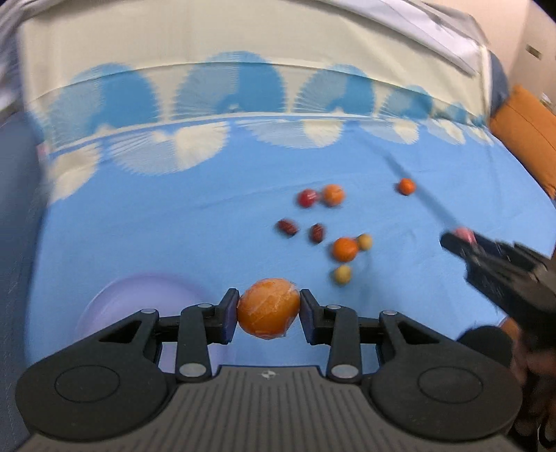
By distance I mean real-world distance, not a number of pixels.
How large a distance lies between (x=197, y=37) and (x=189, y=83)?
0.107 m

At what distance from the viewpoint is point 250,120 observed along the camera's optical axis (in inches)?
22.44

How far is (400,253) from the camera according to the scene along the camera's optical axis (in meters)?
0.391

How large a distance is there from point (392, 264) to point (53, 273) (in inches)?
21.23

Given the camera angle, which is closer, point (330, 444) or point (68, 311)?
point (330, 444)

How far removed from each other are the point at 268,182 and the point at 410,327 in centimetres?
40.7

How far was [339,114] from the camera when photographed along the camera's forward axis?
2.145ft

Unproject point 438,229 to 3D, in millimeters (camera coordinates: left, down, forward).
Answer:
(-330, -5, 435)

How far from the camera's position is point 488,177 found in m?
0.603

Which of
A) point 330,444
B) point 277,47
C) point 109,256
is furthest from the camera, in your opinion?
point 277,47

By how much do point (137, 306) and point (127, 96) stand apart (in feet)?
1.393

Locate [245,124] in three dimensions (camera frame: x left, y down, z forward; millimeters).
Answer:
(58, -249, 562)

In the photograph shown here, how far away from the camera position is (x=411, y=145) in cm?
62.1

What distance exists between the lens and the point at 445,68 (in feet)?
2.068

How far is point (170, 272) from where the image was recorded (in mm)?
309

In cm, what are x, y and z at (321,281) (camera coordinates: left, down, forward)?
(-7.1, 6.9, 35.1)

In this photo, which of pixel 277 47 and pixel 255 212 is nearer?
pixel 255 212

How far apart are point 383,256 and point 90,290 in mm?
448

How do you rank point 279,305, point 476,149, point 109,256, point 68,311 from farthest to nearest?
point 476,149, point 109,256, point 68,311, point 279,305

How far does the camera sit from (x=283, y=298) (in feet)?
0.426

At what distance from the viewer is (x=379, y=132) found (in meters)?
0.636

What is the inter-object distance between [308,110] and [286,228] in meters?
0.398

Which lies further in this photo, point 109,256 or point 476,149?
point 476,149
